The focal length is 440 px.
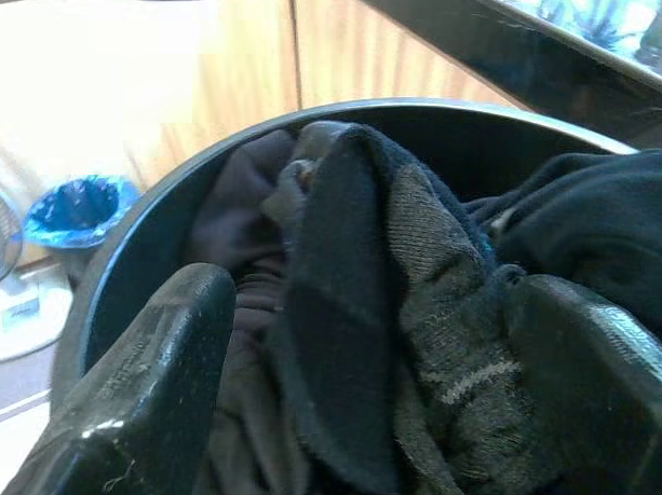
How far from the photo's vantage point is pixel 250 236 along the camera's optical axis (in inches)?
9.64

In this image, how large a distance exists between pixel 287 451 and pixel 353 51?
2.911ft

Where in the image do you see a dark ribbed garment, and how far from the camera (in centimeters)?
(418, 310), 11.9 centimeters

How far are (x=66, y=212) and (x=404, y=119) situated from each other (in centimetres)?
107.3

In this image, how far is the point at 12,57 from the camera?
2.860ft

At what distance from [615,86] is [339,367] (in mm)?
492

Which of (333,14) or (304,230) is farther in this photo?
(333,14)

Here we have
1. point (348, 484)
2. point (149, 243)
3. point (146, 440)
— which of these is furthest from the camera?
point (149, 243)

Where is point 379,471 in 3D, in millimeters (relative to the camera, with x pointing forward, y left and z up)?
(110, -12, -56)

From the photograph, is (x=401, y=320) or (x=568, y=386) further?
(x=401, y=320)

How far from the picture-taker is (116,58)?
948 mm

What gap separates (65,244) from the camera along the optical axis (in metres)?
1.017

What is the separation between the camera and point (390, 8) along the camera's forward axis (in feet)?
2.396

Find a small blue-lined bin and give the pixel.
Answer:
(76, 206)

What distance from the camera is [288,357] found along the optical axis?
0.119m

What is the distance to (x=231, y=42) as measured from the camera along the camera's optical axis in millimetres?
1023

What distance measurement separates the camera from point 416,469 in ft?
0.342

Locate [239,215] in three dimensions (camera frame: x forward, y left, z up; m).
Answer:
(0.251, 0.052, 0.018)

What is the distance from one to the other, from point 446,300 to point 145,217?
6.41 inches
